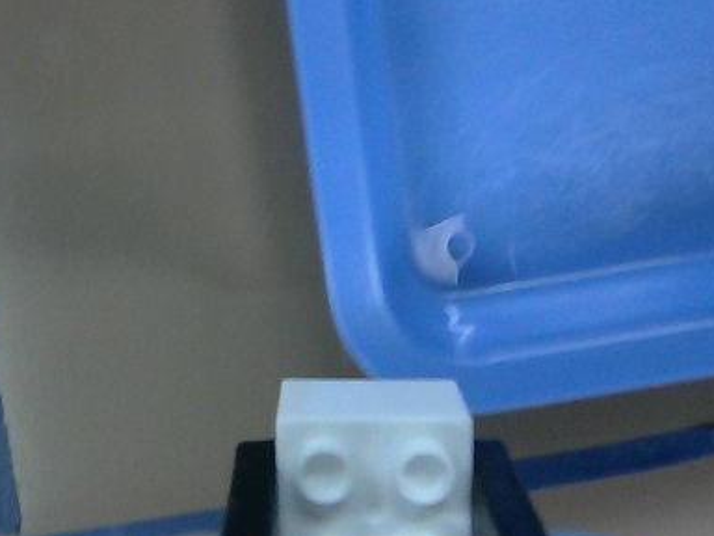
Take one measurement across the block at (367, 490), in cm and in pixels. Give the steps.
Physical size: about 3.2 cm
Edge pixels: (278, 490), (470, 492)
Apparent size = sqrt((470 - 278)^2 + (492 - 490)^2) = 192 px
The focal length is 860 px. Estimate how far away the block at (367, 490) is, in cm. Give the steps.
Depth = focal length * physical size / apparent size = 860 * 3.2 / 192 = 14.3 cm
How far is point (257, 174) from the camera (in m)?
0.255
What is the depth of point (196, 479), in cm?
26.3
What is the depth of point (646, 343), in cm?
24.7
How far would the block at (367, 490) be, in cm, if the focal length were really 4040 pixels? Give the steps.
Depth = focal length * physical size / apparent size = 4040 * 3.2 / 192 = 67.3 cm
